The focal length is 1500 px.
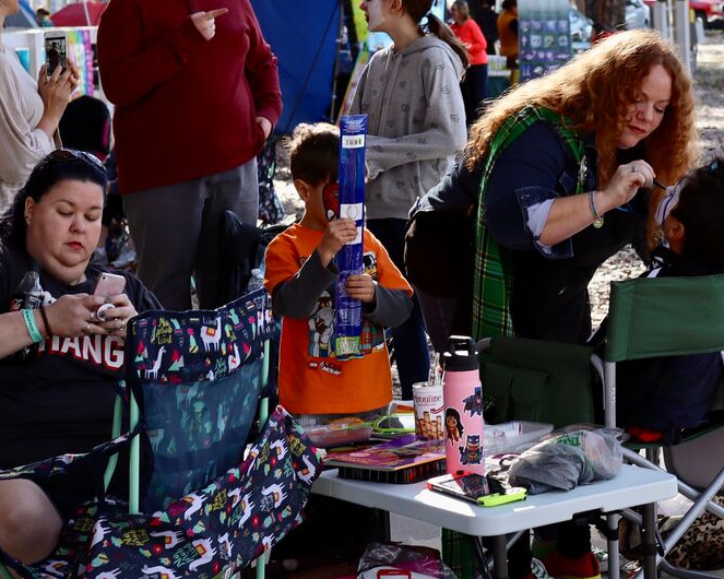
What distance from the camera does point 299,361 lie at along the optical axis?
13.1ft

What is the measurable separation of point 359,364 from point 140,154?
146 centimetres

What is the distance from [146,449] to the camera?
2.86m

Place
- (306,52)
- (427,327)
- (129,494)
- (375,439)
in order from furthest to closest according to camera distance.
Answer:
(306,52)
(427,327)
(375,439)
(129,494)

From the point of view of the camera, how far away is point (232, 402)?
3.01 m

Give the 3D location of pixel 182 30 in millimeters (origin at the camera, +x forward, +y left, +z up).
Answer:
(4943, 592, 857)

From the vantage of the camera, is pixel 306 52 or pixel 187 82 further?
pixel 306 52

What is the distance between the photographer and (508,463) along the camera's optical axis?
331 cm

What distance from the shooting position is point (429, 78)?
4.89 m

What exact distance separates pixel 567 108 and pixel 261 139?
1.66 metres

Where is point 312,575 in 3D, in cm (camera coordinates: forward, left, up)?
(341, 11, -65)

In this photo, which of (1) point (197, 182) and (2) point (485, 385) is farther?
(1) point (197, 182)

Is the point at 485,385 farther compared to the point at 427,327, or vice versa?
the point at 427,327

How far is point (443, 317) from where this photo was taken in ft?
14.3

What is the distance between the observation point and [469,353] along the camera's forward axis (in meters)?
3.25

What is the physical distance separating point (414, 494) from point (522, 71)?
13.2 metres

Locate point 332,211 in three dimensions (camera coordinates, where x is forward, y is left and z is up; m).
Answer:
(3.97, 0.08, 0.21)

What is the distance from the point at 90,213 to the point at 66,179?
0.10 meters

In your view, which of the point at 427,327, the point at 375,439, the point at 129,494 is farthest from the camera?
the point at 427,327

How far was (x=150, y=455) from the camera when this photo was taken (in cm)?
286

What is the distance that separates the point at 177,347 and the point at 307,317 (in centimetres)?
111

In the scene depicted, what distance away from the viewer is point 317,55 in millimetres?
15324

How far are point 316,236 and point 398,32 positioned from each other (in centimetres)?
117
